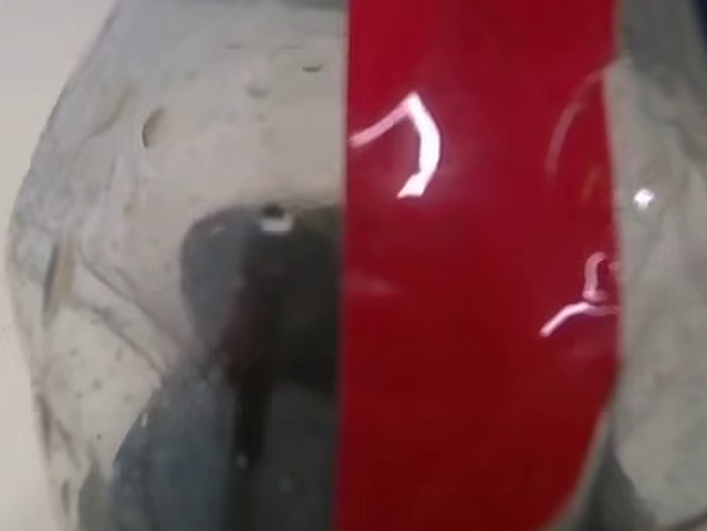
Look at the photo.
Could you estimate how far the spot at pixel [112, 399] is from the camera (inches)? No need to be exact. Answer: About 6 inches from the camera.
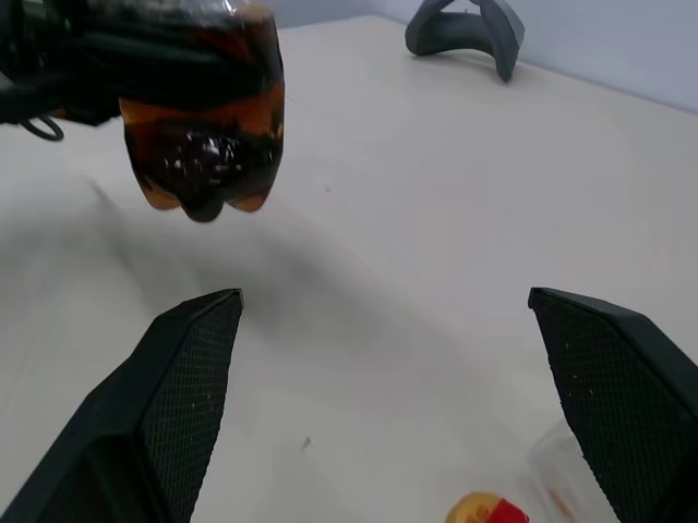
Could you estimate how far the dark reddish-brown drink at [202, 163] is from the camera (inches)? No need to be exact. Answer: About 7 inches from the camera.
